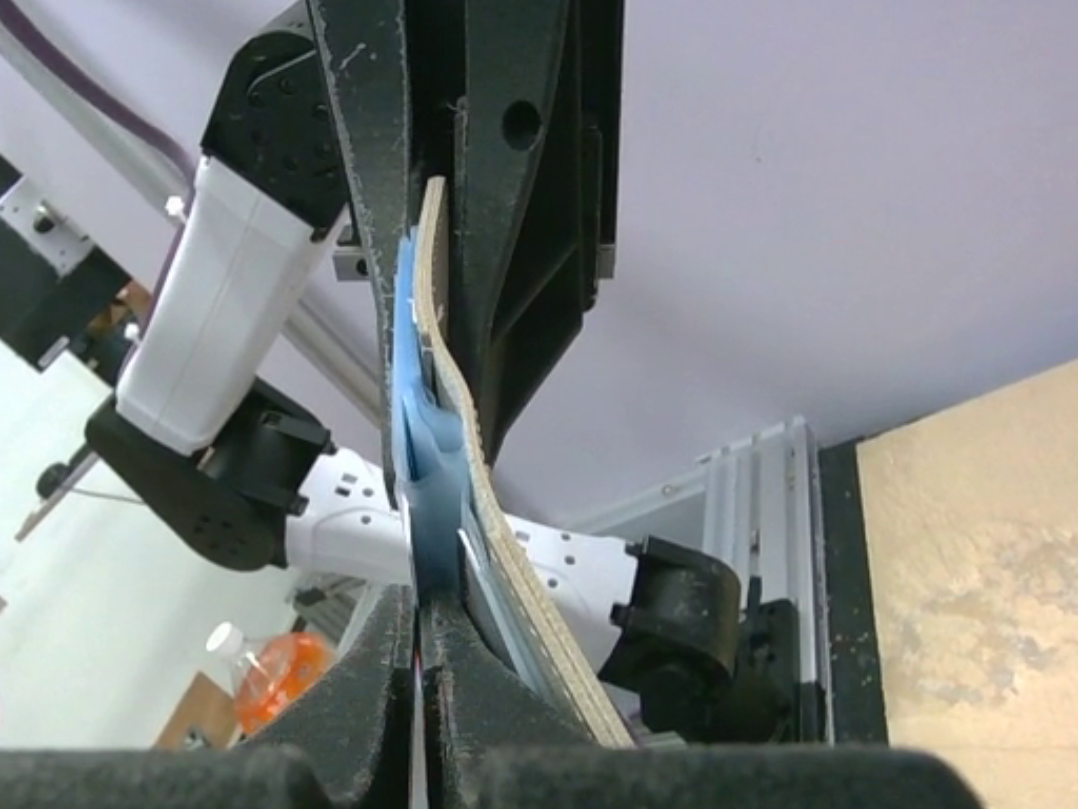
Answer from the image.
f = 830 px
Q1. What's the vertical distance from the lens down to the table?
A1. 44.2 centimetres.

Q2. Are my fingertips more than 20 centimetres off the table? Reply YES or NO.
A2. YES.

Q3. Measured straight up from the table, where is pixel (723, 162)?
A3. 23.7 centimetres.

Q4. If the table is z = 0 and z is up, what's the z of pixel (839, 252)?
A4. 13.4 centimetres.

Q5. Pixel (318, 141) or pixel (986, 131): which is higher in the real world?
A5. Pixel (318, 141).

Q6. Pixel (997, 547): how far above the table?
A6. 0.0 centimetres.

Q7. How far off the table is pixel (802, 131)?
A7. 22.7 centimetres.

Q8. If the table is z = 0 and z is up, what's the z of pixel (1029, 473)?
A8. 0.0 centimetres.

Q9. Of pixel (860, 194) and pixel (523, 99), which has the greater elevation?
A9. Pixel (523, 99).

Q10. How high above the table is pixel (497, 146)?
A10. 41.3 centimetres.

